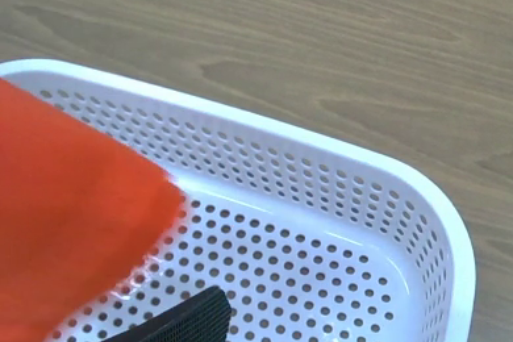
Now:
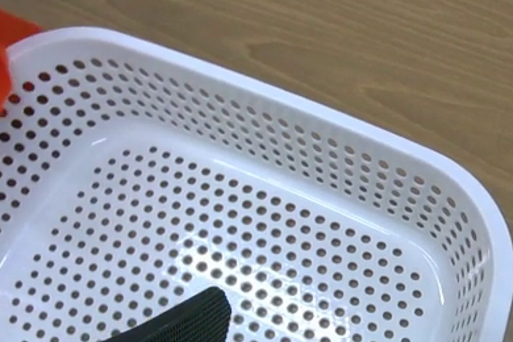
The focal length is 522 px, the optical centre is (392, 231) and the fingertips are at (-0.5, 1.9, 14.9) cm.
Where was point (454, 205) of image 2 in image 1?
[413, 208]
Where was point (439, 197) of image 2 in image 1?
[398, 202]
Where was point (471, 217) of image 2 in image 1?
[430, 219]
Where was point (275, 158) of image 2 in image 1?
[235, 176]
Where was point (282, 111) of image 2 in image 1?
[237, 129]
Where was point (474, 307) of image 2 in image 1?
[439, 306]
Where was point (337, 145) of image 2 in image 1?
[294, 158]
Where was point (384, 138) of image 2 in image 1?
[342, 149]
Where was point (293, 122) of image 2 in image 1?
[250, 140]
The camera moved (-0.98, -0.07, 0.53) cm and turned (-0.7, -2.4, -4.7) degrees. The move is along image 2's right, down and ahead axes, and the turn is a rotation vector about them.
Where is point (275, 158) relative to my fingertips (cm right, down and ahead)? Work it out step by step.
Same point in image 1: (235, 176)
Lens distortion: small, but the shift is too small to rely on once the turn is undone
Depth ~ 36.4 cm
Right of the camera = (x - centre x) * depth / focal length = (275 - 392) * 36.4 / 522 = -8.2 cm
Down from the camera = (y - centre y) * depth / focal length = (158 - 231) * 36.4 / 522 = -5.1 cm
From the fingertips = (right, down, depth) - fingertips = (-8.2, -5.1, 36.4) - (-0.5, 1.9, 14.9) = (-7.7, -7.0, 21.5) cm
If I closed now, would that point be between the fingertips? no
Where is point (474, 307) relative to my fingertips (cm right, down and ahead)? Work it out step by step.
Same point in image 1: (439, 306)
Lens distortion: small
With the camera's turn undone = (439, 306) rotated by (0.7, 2.4, 4.7) degrees = (455, 304)
Parallax in x = 455 - 474 = -19 px
Pixels from centre = 455 - 392 = 63 px
Depth = (focal length * move right - pixels from centre * move ahead) / parallax = (522 * (-0.98) - 63 * 0.53) / (-19) = (-511.56 - 33.39) / (-19) = -544.95 / (-19) = 28.7 cm
Right of the camera = (x - centre x) * depth / focal length = (474 - 392) * 28.7 / 522 = 4.5 cm
Down from the camera = (y - centre y) * depth / focal length = (307 - 231) * 28.7 / 522 = 4.2 cm
From the fingertips = (right, down, depth) - fingertips = (4.5, 4.2, 28.7) - (-0.5, 1.9, 14.9) = (5.0, 2.3, 13.8) cm
If I closed now, would that point be between the fingertips? no
